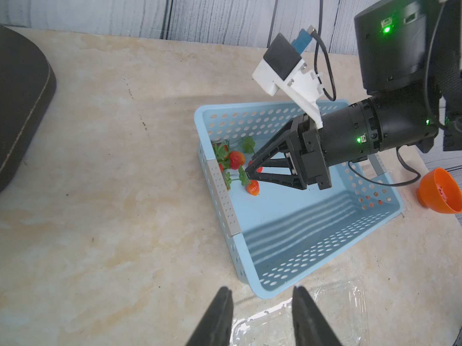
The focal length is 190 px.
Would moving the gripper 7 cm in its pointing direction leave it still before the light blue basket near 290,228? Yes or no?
Yes

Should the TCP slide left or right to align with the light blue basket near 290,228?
Going by the photo, right.

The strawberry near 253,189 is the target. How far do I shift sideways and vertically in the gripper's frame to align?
The in-plane displacement from the gripper axis to the strawberry near 253,189 amounts to 0.1 cm to the left and 5.3 cm down.

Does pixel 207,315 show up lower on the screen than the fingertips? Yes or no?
Yes.

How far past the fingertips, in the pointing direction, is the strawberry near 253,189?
It's 18.5 cm.

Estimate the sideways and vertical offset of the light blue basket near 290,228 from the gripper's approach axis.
You'd move 5.6 cm to the right and 11.7 cm down.

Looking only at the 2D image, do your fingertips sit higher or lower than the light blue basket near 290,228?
In the 2D image, the fingertips appear lower than the light blue basket near 290,228.

